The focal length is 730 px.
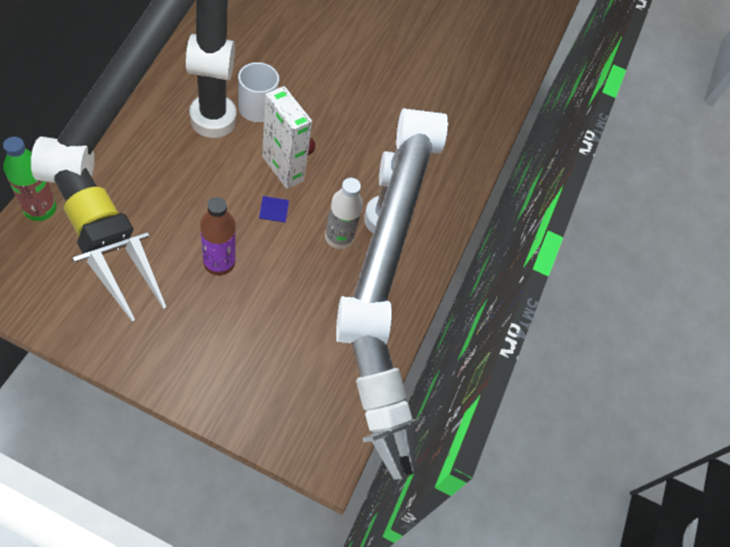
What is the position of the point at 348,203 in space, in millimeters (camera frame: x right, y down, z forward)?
(-28, -119, 1228)

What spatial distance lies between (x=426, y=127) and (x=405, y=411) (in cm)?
41.1

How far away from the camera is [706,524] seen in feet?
5.451

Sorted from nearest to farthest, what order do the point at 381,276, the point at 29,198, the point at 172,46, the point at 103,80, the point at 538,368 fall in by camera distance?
1. the point at 381,276
2. the point at 103,80
3. the point at 29,198
4. the point at 172,46
5. the point at 538,368

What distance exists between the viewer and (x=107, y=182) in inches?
52.45

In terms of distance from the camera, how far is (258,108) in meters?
1.421

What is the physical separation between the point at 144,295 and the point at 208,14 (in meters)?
0.487

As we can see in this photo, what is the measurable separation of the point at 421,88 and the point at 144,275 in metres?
0.765

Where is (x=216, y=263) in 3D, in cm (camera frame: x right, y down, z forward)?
(-25.6, -1.6, 123.9)

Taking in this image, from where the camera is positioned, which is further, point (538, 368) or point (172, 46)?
point (538, 368)

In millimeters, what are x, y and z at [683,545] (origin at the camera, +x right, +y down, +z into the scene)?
(773, 660, 1785)

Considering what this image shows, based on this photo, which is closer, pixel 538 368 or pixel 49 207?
pixel 49 207

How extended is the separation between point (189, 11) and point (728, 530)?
1668 mm

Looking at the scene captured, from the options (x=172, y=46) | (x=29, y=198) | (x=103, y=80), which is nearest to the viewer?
(x=103, y=80)

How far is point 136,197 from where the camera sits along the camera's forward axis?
52.22 inches

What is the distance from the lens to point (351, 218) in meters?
1.254

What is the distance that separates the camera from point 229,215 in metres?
1.167

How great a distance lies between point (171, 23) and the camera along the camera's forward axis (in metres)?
1.126

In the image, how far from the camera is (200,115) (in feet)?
4.584

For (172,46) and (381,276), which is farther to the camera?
(172,46)

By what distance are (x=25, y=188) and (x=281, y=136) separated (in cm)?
43.9

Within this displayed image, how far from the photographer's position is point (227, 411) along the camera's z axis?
116.0 centimetres

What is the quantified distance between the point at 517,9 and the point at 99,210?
1.140 metres
